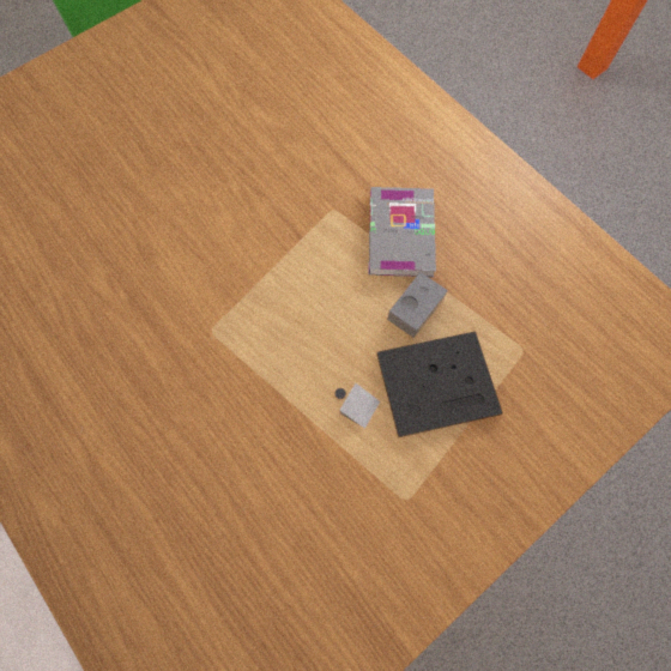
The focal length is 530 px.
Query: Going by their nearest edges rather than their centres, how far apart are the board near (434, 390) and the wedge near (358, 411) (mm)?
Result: ~14 mm.
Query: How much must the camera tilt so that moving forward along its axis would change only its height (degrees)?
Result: ~20°.
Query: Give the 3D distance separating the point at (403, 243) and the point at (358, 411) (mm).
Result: ~331 mm.
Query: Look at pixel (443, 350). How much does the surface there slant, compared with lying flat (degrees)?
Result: ~0°.
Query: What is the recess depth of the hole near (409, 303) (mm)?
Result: ~8 mm.
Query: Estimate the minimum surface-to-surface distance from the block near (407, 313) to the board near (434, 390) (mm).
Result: ~15 mm.
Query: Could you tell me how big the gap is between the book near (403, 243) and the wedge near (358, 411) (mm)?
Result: ~222 mm.
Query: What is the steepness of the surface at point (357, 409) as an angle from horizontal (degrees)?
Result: ~30°.
